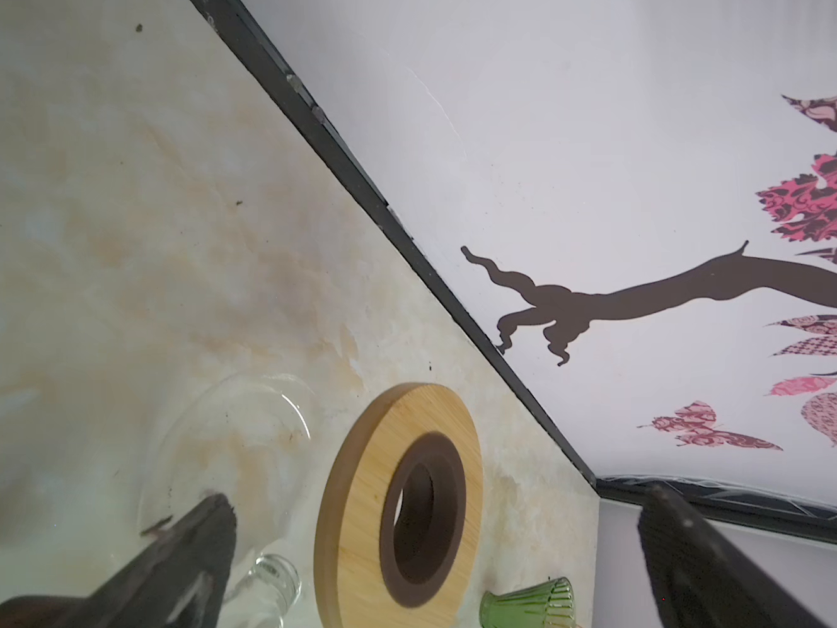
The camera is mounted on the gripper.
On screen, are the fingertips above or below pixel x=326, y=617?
above
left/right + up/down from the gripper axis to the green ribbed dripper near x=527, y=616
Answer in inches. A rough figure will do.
right: 3 inches / down: 14 inches
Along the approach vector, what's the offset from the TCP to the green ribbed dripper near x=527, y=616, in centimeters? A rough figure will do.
16 centimeters
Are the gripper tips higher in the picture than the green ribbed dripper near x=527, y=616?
yes
